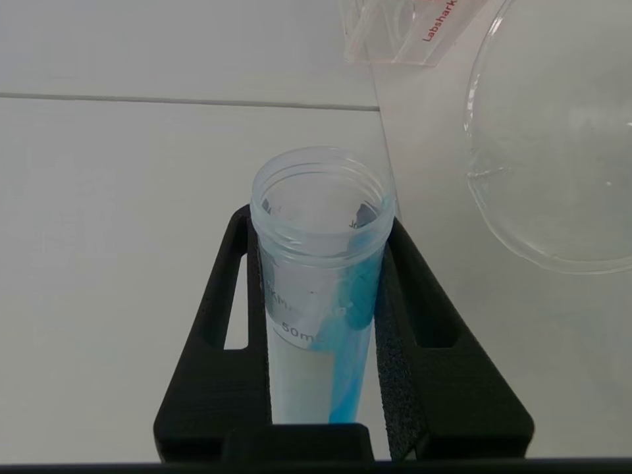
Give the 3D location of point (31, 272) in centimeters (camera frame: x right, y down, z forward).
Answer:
(-20.7, 2.6, 29.1)

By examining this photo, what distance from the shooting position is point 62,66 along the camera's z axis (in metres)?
0.341

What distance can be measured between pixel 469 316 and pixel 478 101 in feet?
0.510

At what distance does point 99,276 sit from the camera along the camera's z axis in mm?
303

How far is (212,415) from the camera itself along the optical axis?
0.217 feet

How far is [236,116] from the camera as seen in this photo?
0.370 m

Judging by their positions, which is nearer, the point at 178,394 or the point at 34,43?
the point at 178,394

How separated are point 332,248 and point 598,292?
0.622 feet

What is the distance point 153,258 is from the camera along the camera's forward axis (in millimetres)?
318

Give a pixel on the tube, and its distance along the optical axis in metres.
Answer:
[322, 277], 0.103 metres

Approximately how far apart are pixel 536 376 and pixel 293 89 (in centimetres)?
29.7

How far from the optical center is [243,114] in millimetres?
372

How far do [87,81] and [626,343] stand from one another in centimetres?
40.8

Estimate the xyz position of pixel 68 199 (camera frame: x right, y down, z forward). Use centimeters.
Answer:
(-19.2, -2.9, 31.3)

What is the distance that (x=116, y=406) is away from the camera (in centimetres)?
28.2

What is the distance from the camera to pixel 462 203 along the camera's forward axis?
1.070 ft

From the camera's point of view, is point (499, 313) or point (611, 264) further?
point (499, 313)

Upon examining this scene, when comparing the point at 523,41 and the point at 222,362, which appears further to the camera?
the point at 523,41
